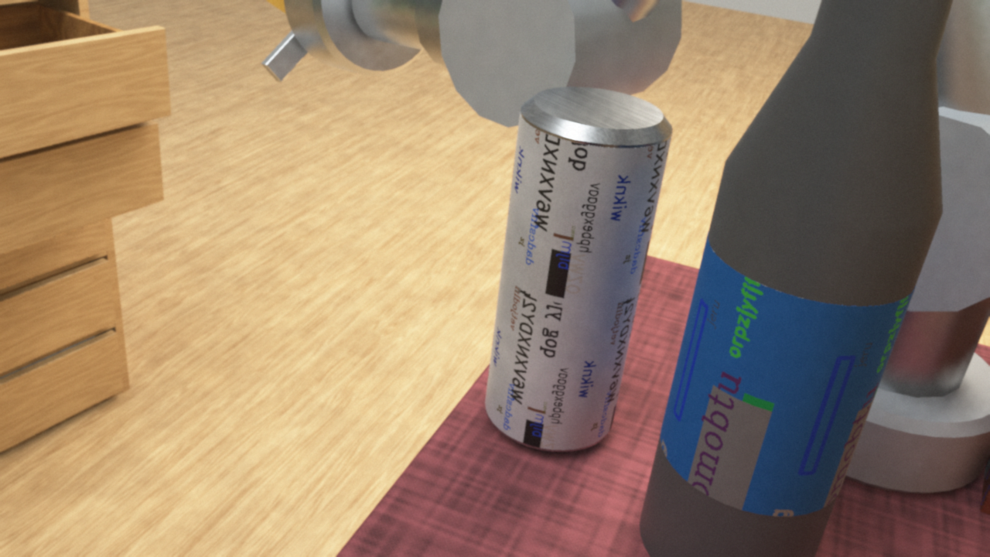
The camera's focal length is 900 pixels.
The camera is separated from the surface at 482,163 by 90.0 inches.
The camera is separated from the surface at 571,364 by 13.0 inches.
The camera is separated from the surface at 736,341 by 10.2 inches.
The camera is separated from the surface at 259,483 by 46.9 inches.
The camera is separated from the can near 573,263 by 12.2 inches.
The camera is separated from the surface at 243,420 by 51.2 inches.
